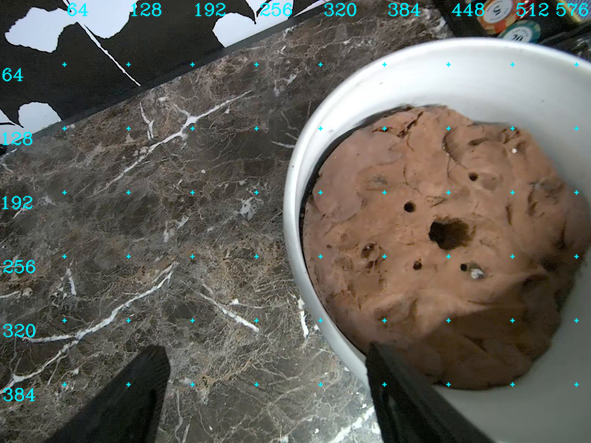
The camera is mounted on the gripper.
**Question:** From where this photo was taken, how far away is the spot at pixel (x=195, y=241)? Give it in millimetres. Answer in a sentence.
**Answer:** Measured from the camera, the spot at pixel (x=195, y=241) is 316mm away.

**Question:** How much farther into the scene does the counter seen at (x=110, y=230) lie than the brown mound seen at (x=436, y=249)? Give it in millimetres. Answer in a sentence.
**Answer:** Along the viewing axis, the counter seen at (x=110, y=230) lies beyond the brown mound seen at (x=436, y=249) by 154mm.

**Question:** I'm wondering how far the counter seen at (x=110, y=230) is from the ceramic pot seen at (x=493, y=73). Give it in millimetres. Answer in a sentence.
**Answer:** Measured point to point, the ceramic pot seen at (x=493, y=73) and the counter seen at (x=110, y=230) are 430mm apart.

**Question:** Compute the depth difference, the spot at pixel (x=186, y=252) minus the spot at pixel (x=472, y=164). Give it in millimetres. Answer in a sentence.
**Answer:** From the viewpoint, the spot at pixel (x=186, y=252) is farther than the spot at pixel (x=472, y=164) by approximately 131mm.

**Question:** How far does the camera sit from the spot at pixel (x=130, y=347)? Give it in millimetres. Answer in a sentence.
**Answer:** From the viewpoint of this photo, the spot at pixel (x=130, y=347) is 287mm away.

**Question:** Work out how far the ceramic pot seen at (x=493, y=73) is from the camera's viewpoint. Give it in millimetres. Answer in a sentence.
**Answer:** In this image, the depth of the ceramic pot seen at (x=493, y=73) is roughly 169mm.

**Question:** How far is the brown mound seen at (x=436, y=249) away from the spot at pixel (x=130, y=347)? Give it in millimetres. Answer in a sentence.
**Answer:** From the brown mound seen at (x=436, y=249) to the spot at pixel (x=130, y=347) it is 340mm.

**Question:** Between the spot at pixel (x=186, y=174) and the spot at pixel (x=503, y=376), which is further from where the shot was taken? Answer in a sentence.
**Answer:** Seen from the camera, of the spot at pixel (x=503, y=376) and the spot at pixel (x=186, y=174) the further one is the spot at pixel (x=186, y=174).

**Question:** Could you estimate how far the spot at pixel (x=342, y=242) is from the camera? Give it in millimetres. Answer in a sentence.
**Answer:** The spot at pixel (x=342, y=242) lies at roughly 174mm from the camera.

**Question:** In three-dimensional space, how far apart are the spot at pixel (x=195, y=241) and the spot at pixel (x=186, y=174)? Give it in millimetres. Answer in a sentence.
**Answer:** In the real scene, the spot at pixel (x=195, y=241) and the spot at pixel (x=186, y=174) are separated by 95mm, point to point.

